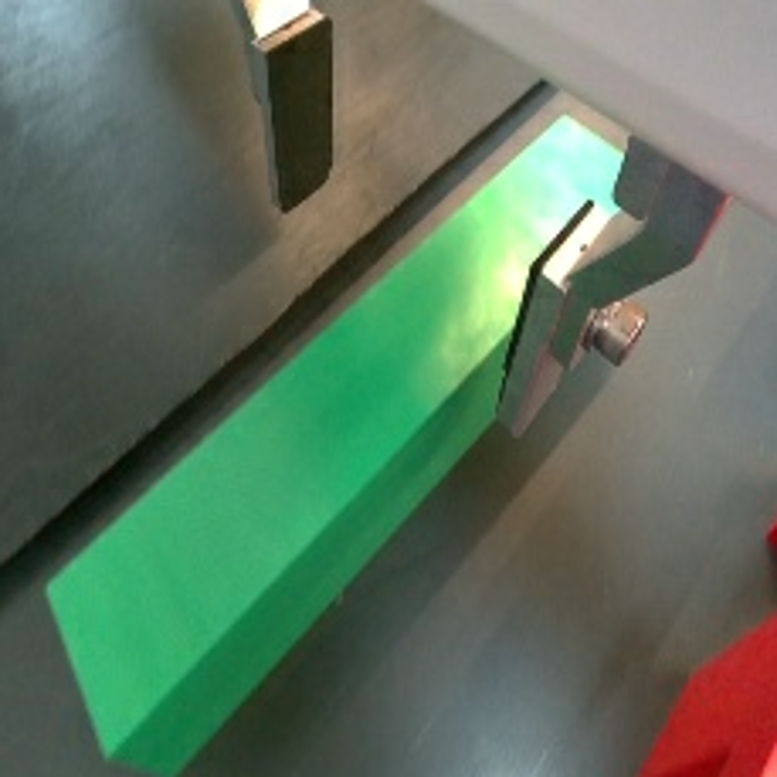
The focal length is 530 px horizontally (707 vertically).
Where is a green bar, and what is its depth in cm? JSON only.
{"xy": [181, 609], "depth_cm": 12.3}
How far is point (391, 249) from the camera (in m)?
0.223
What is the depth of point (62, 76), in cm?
16.7
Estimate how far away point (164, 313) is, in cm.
18.0
